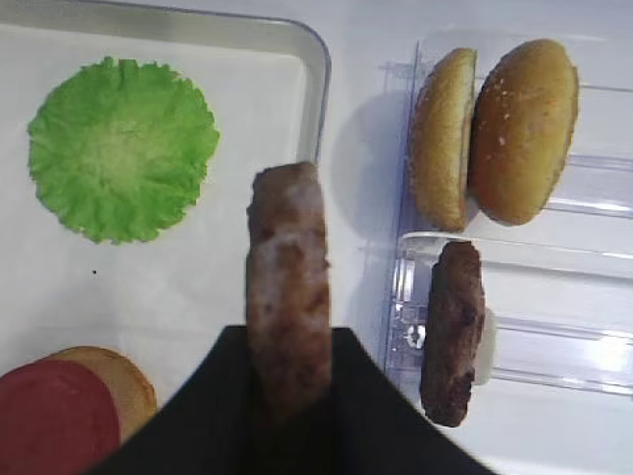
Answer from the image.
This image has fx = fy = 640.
[request] Given 600 mm, is point (49, 165) nearer the camera than that? (Y/N)
[reply] Y
[request] What depth does the camera see point (42, 261) at in mm?
[reply] 386 mm
[request] Compared to point (490, 95), how much farther from the lens is point (373, 290) in mm?
[reply] 64 mm
[request] Estimate depth: point (188, 112). In mm, please.
[reply] 395 mm
[request] What's the range from the camera to point (9, 409) in mm?
[reply] 348 mm
[request] Report the point-to-point distance between point (42, 261) and point (490, 95). In mm, please.
[reply] 273 mm
[request] how far is point (9, 409) from point (188, 112) in real life
In mm, please.
[reply] 198 mm
[request] Guess how far point (596, 121) is from the lens. In mm, please.
[reply] 395 mm
